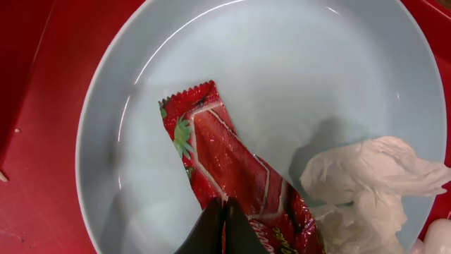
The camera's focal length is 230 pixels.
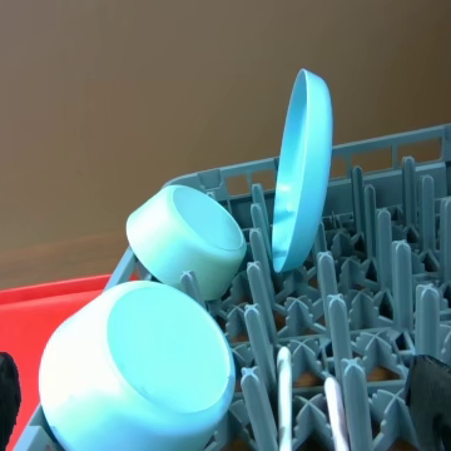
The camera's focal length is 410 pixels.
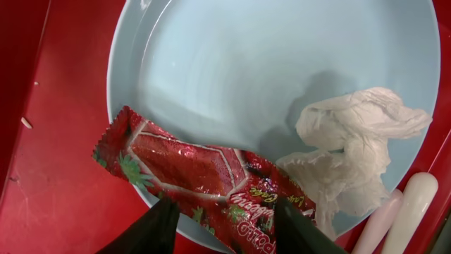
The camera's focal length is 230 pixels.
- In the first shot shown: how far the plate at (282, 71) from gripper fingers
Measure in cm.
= 7.8
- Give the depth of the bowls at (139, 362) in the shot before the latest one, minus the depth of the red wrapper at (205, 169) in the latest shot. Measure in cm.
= 10.1
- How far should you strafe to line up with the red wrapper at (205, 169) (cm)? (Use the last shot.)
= left by 0.9
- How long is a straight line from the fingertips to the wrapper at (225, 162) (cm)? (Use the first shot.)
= 2.3
